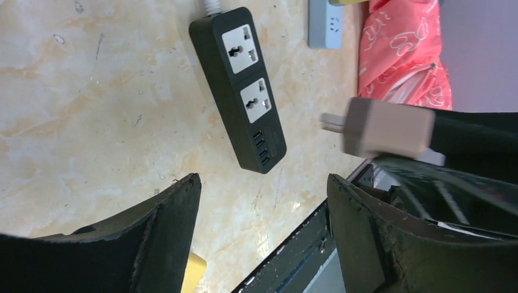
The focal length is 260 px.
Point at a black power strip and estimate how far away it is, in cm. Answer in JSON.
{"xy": [241, 85], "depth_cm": 23.7}
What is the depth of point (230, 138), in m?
0.27
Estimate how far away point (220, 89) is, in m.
0.24
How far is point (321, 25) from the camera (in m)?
0.33
